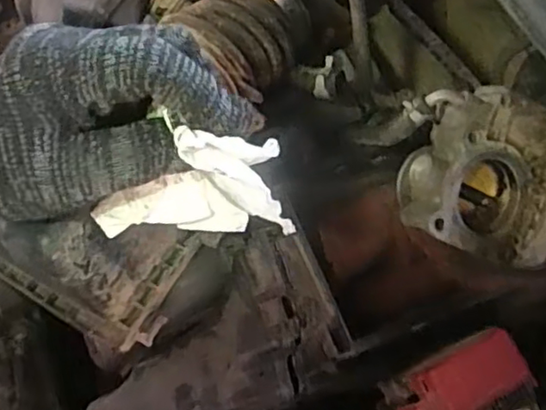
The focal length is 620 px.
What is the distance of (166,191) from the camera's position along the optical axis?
309 mm

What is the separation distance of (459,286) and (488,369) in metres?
0.126

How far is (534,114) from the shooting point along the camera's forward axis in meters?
0.418

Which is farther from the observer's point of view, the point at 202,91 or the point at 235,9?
the point at 235,9

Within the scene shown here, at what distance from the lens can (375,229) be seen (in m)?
0.461

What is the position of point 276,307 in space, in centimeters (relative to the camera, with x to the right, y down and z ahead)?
(0.2, 6.2, 37.8)

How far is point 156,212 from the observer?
0.312 m

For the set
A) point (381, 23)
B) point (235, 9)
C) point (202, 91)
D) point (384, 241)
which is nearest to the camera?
point (202, 91)

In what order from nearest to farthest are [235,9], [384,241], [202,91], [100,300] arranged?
[202,91] < [100,300] < [235,9] < [384,241]

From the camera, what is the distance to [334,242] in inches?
17.18

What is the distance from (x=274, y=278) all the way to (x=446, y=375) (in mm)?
116

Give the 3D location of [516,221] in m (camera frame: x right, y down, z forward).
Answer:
(0.171, 0.012, 0.427)

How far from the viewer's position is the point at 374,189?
467 mm

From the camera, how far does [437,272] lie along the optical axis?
458 millimetres

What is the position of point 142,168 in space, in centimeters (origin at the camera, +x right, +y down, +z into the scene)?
(-5.8, -1.7, 27.8)

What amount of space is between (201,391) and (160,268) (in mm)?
81

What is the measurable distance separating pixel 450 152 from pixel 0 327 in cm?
35.1

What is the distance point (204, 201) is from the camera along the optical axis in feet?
1.039

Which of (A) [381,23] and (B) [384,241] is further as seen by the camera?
(A) [381,23]

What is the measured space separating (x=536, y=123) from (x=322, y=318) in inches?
7.92

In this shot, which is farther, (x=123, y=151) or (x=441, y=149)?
(x=441, y=149)

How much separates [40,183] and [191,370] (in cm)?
17.3

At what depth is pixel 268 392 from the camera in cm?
38.7
